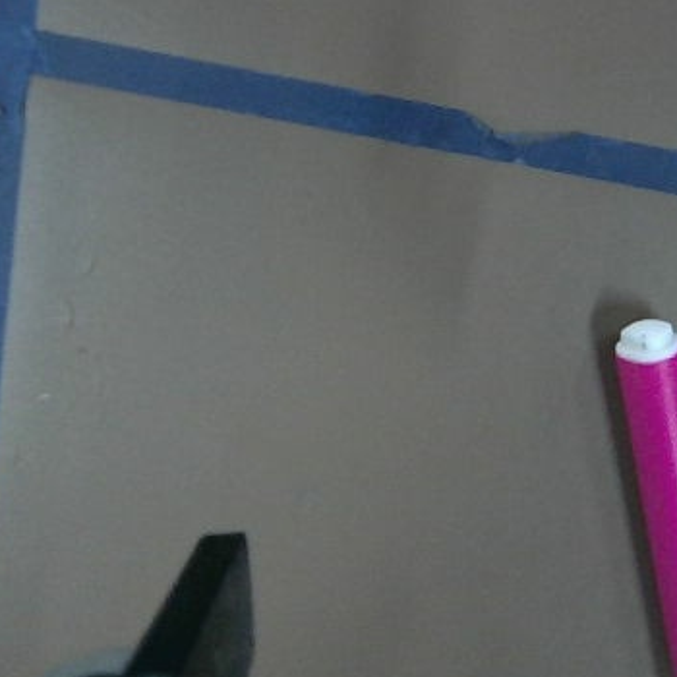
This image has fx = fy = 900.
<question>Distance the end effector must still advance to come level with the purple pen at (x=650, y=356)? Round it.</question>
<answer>4 cm</answer>
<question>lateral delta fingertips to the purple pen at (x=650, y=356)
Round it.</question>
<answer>right 3 cm</answer>
